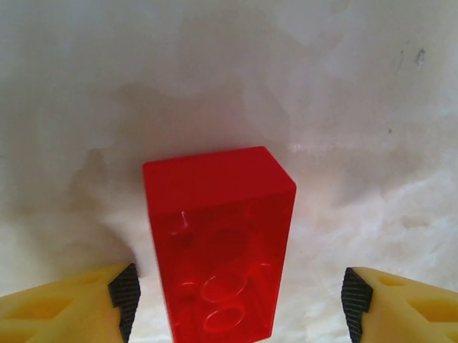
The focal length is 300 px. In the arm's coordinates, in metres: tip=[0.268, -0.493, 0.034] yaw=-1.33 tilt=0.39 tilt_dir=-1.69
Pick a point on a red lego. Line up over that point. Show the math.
Red lego: at (219, 243)
Going straight down, the gripper lands at: (241, 279)
Gap right in the image ≈ -0.009 m
Gap up in the image ≈ 0.029 m
Image right, in the arm's axes = (cos(yaw), sin(yaw)) = (cos(-1.33), sin(-1.33)) = (0.238, -0.971)
Image up, in the arm's axes = (-sin(yaw), cos(yaw)) = (0.971, 0.238)
Move = gap right × image right + gap up × image up = -0.009 × (0.238, -0.971) + 0.029 × (0.971, 0.238) = (0.026, 0.016) m
Goal = tip + move = (0.268, -0.493) + (0.026, 0.016) = (0.294, -0.477) m
Length of the move = √(0.026² + 0.016²) = 0.031 m
Lined up already (within 0.02 m)? 0.031 ≥ 0.02, so no
